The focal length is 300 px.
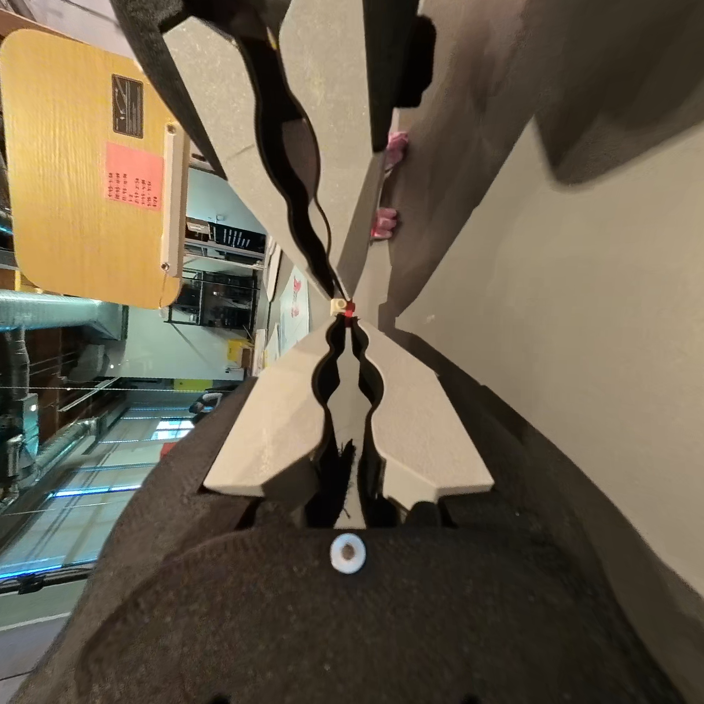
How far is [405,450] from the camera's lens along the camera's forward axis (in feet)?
0.24

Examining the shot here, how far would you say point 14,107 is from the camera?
40.2 cm

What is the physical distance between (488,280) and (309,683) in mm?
114

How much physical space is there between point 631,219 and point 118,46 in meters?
5.80

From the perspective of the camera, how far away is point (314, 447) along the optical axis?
0.07 metres

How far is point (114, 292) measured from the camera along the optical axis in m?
0.48

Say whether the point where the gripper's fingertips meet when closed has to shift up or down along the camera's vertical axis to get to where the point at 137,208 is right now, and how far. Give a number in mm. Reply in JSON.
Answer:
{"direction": "up", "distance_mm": 204}

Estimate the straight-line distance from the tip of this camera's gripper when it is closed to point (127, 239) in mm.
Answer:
494

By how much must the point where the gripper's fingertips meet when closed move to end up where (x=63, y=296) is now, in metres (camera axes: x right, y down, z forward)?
(-4.285, -0.810, 4.236)

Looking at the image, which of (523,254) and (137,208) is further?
(137,208)

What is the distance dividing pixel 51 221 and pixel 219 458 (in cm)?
60.3

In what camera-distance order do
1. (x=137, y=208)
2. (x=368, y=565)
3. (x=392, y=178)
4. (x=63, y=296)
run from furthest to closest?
1. (x=63, y=296)
2. (x=137, y=208)
3. (x=392, y=178)
4. (x=368, y=565)

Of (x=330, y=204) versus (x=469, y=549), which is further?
(x=330, y=204)

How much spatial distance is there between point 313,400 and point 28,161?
62.8 centimetres

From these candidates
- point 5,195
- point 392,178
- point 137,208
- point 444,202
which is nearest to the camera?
point 444,202

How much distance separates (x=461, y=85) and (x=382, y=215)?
0.06 m

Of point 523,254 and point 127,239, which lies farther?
point 127,239

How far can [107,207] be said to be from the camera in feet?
1.46

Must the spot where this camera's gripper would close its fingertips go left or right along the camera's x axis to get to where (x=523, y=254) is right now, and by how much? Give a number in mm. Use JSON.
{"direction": "right", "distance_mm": 56}

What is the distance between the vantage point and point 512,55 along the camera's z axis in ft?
0.35

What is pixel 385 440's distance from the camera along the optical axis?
75 mm

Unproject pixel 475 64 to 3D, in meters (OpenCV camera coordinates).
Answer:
(0.052, -0.121, 0.125)

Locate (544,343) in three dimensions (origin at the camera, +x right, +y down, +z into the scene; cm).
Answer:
(5.8, -0.3, 8.9)

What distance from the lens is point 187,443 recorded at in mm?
74

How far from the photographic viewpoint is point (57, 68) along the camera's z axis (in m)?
0.40

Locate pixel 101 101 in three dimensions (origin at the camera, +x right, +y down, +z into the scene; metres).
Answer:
(-0.348, -0.348, 0.411)
